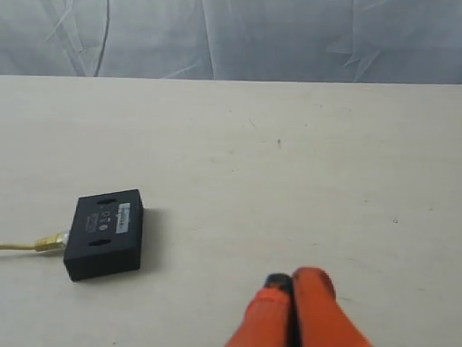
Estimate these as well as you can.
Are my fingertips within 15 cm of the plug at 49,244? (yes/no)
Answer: no
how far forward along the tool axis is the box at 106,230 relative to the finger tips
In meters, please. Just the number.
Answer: 0.240
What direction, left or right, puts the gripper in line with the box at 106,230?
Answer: left
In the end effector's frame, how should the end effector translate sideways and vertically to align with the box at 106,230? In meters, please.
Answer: 0.151 to the left and 0.092 down
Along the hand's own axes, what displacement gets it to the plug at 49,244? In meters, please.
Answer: 0.203 to the left, 0.106 down and 0.245 forward
